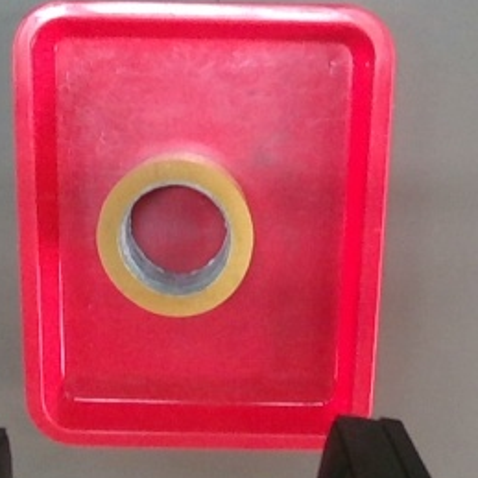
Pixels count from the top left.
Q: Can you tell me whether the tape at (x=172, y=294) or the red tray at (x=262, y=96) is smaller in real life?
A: tape
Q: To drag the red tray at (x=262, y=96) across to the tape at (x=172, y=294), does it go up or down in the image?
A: down
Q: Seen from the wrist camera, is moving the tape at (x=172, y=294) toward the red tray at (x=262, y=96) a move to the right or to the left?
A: right
